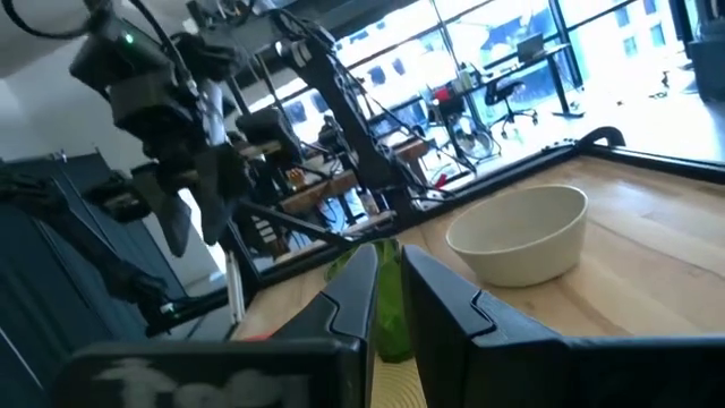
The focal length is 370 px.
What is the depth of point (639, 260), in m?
0.378
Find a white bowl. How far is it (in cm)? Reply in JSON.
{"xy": [514, 237], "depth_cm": 51.5}
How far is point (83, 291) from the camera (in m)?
2.672
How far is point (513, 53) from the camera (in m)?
3.885
